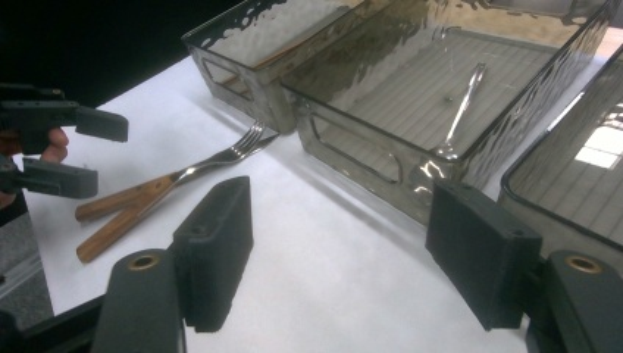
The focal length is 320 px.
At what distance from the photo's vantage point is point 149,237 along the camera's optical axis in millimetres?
277

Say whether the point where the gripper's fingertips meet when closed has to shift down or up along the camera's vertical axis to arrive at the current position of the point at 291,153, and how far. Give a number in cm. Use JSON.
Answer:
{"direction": "up", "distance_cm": 2.9}

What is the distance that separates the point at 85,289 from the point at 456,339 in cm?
27.5

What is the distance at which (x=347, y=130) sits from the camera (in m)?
0.219

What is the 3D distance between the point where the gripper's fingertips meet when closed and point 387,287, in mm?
123

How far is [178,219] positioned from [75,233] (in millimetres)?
106

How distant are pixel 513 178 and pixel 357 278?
11.3 cm

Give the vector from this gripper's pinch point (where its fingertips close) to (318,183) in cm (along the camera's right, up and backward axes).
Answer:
(-0.3, 0.1, -16.5)

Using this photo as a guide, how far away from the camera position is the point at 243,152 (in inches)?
12.55

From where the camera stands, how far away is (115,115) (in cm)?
28.6

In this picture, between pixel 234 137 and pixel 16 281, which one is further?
pixel 16 281

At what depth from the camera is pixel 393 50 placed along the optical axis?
0.342 m

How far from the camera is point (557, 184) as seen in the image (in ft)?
0.737

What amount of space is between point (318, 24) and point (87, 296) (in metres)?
0.433

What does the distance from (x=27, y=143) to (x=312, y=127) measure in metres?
0.237

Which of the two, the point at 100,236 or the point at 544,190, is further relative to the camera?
the point at 100,236

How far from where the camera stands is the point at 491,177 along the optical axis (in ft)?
0.782

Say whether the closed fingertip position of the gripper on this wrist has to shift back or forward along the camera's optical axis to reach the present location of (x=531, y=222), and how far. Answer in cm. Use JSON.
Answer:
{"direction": "forward", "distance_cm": 3.5}

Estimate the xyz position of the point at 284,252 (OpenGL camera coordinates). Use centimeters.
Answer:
(-2.0, -5.7, -24.0)

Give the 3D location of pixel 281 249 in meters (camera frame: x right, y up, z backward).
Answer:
(-0.022, -0.055, -0.243)

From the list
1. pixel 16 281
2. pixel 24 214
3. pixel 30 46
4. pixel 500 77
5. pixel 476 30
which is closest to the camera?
pixel 500 77

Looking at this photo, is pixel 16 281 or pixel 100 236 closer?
pixel 100 236

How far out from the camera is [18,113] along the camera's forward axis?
0.806ft

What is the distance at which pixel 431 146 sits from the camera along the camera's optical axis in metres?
0.275

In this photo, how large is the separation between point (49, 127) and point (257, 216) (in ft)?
0.618

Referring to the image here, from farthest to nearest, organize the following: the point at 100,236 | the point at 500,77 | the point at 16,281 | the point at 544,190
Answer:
the point at 16,281 → the point at 500,77 → the point at 100,236 → the point at 544,190

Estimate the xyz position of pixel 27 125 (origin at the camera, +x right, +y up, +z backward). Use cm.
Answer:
(-22.6, 4.0, -25.3)
